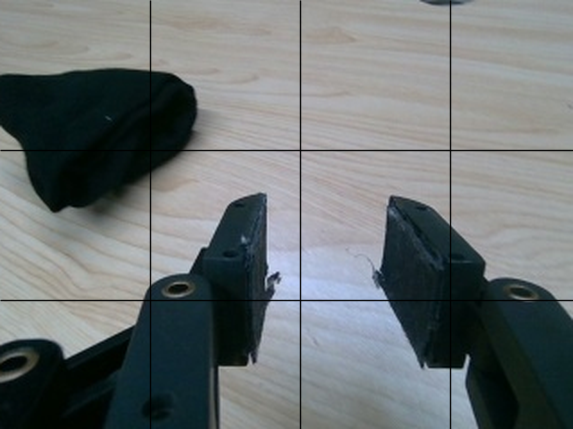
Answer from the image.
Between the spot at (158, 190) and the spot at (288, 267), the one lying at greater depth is the spot at (158, 190).
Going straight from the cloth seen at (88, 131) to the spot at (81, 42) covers 207mm.
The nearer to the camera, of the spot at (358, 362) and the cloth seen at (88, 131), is the spot at (358, 362).
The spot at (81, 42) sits 340mm from the camera.
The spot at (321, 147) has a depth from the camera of 210mm.
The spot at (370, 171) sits 195mm from the camera.
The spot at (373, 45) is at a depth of 270mm.
